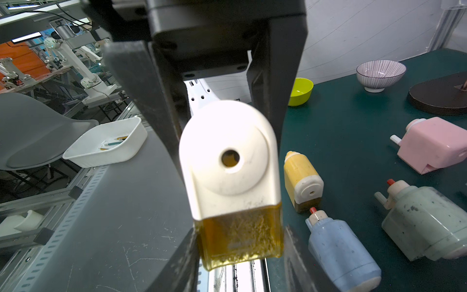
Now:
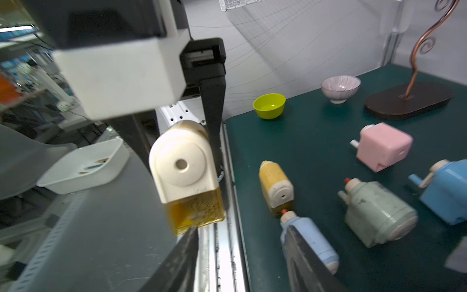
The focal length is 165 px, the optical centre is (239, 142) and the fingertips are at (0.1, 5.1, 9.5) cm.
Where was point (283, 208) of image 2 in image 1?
[310, 205]
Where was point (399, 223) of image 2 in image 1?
[465, 241]
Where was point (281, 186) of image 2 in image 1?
[311, 181]
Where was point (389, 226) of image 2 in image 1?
[450, 243]
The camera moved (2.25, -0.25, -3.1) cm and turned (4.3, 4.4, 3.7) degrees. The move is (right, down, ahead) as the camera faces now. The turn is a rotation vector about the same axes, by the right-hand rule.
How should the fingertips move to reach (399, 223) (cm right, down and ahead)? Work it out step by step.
In image 1: (465, 241)
Lens distortion: small
Without the rotation = (465, 241) rotated by (-4.3, -4.4, -3.7) degrees = (446, 234)
Shift in x = 446 - 399 = 47 px
Pixels from centre = 446 - 239 = 207 px
Depth = (focal length * move right - pixels from centre * move ahead) / shift = (165 * 2.25 - 207 * (-3.1)) / 47 = (371.25 - (-641.7)) / 47 = 1012.95 / 47 = 21.6 cm
Right of the camera ~ 21.1 cm
Down from the camera ~ 9.9 cm
From the fingertips = (right, down, depth) - fingertips = (21.1, 9.9, 21.6) - (0.1, 5.1, 9.5) = (21.0, 4.8, 12.1) cm
Between the fingers? no
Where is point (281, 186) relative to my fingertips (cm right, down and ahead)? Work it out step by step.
In image 1: (311, 181)
Lens distortion: small
Without the rotation = (311, 181) rotated by (-4.3, -4.4, -3.7) degrees = (300, 189)
Shift in x = 300 - 281 = 19 px
Pixels from centre = 300 - 239 = 61 px
Depth = (focal length * move right - pixels from centre * move ahead) / shift = (165 * 2.25 - 61 * (-3.1)) / 19 = (371.25 - (-189.1)) / 19 = 560.35 / 19 = 29.5 cm
Right of the camera ~ 7.4 cm
Down from the camera ~ 7.4 cm
From the fingertips = (right, down, depth) - fingertips = (7.4, 7.4, 29.5) - (0.1, 5.1, 9.5) = (7.3, 2.3, 20.0) cm
Between the fingers? no
